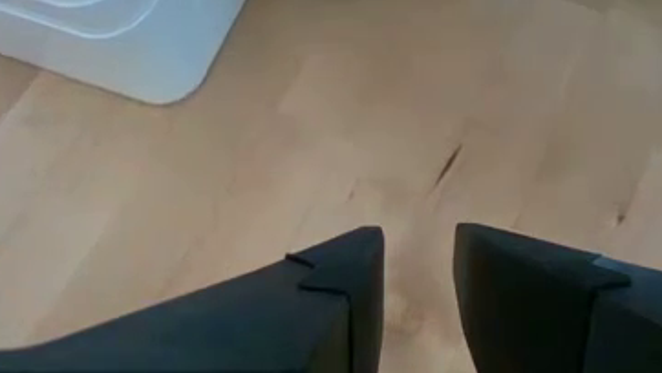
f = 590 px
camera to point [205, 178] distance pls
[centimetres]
33.6 cm.
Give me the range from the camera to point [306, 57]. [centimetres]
36.0 cm.
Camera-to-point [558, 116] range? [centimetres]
33.7 cm.
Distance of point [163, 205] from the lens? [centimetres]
33.2 cm.
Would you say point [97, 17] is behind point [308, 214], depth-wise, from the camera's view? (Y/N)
N.
